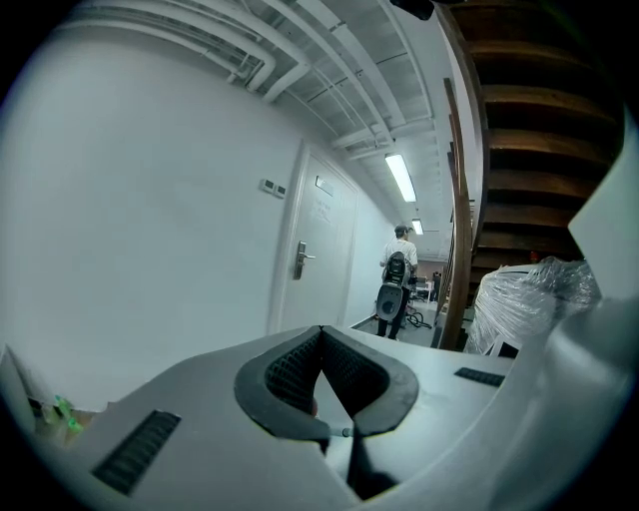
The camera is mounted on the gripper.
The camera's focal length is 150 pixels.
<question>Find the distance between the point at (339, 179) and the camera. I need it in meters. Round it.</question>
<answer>1.9 m</answer>
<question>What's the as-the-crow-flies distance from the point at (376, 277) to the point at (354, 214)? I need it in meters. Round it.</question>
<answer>1.6 m</answer>
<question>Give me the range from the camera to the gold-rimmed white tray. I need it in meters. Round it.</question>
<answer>This photo doesn't show any gold-rimmed white tray.</answer>
